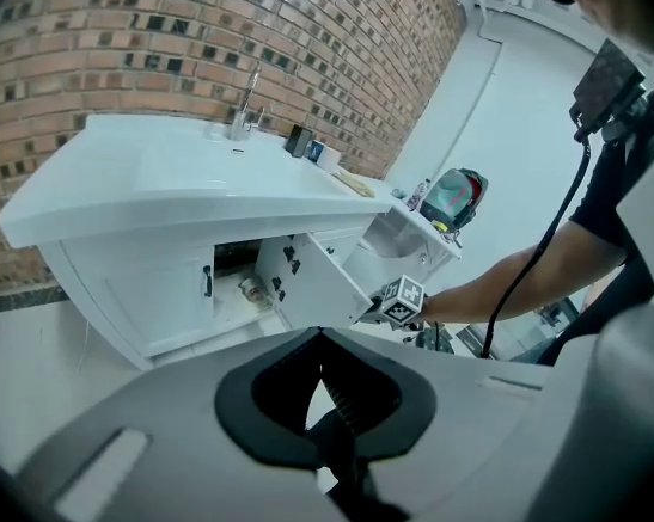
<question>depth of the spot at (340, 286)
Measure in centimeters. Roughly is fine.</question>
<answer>Approximately 50 cm</answer>
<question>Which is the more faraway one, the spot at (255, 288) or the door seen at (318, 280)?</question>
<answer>The spot at (255, 288)</answer>
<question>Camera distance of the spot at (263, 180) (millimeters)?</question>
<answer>Approximately 476 mm</answer>
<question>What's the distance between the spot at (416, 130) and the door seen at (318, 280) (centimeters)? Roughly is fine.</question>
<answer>Approximately 159 cm</answer>
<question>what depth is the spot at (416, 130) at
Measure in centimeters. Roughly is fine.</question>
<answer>Approximately 124 cm</answer>
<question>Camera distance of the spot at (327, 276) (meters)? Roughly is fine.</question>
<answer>Approximately 0.53 m</answer>
